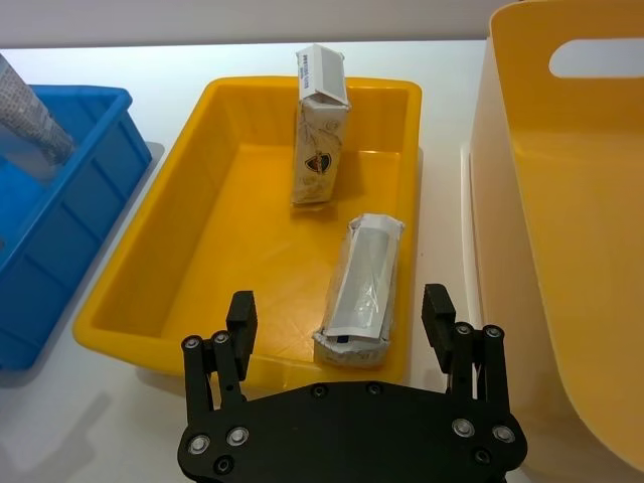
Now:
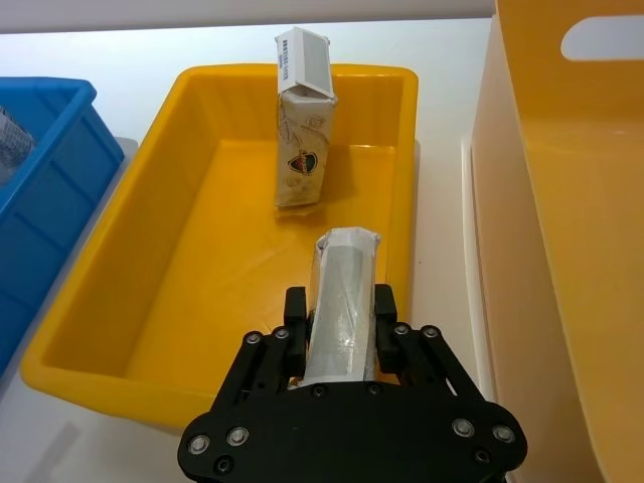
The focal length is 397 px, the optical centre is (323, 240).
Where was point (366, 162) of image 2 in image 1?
[374, 166]
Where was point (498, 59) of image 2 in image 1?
[491, 74]
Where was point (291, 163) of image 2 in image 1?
[308, 163]
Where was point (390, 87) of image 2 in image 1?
[397, 98]
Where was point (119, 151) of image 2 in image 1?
[147, 153]
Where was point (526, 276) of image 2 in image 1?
[512, 254]
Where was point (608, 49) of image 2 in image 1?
[596, 69]
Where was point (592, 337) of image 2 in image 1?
[577, 322]
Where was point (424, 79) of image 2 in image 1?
[426, 92]
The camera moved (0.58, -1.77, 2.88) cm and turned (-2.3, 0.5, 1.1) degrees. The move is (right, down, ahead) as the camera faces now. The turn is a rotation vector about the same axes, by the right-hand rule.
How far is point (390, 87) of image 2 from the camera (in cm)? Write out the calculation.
Same point in image 1: (397, 98)
Lens distortion: small
With the camera's turn undone = (397, 98) rotated by (2.3, -0.5, -1.1) degrees = (392, 79)
Parallax in y = 79 − 87 = -8 px, too small to triangulate
Depth ≈ 28.0 cm
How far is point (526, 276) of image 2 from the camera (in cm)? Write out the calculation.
Same point in image 1: (512, 254)
Lens distortion: small
With the camera's turn undone = (512, 254) rotated by (2.3, -0.5, -1.1) degrees = (508, 234)
Parallax in y = 234 − 276 = -42 px
Pixels from centre = 234 − 240 = -6 px
Depth = (focal length × move down − pixels from centre × move ahead) / parallax = (397 × (-1.77) − (-6) × 2.88) / (-42) = (-702.69 − (-17.28)) / (-42) = -685.41 / (-42) = 16.3 cm
